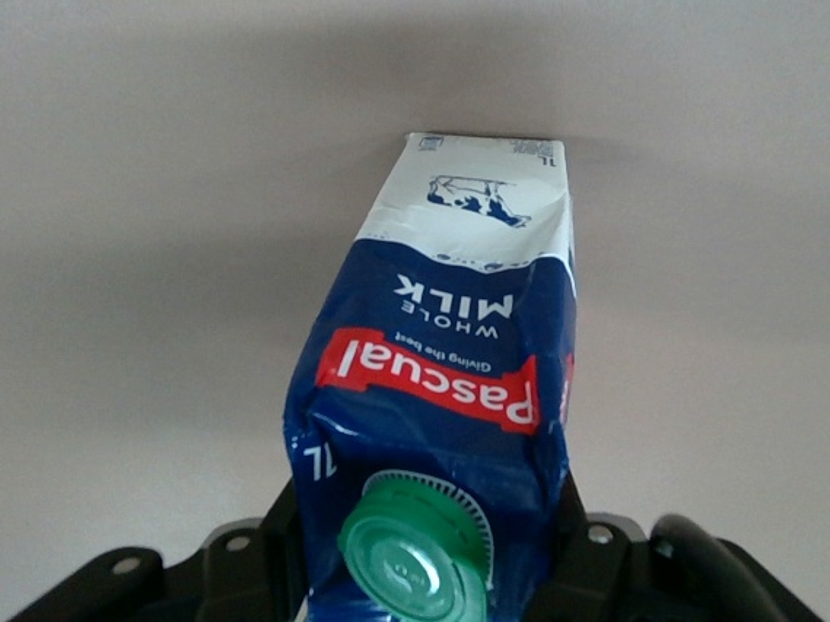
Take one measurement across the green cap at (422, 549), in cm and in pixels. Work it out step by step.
Actual span ≈ 3.0 cm
Endpoints: (340, 549), (485, 549)
Apparent span = 485 - 340 = 145 px
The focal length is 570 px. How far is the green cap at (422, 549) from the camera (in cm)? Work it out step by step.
Distance = focal length · actual span / apparent span = 570 · 3.0 / 145 = 11.8 cm
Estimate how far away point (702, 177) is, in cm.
28.0
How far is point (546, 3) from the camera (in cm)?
24.9
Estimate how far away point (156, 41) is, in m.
0.27
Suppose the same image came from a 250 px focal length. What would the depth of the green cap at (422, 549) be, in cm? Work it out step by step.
Distance = focal length · actual span / apparent span = 250 · 3.0 / 145 = 5.2 cm
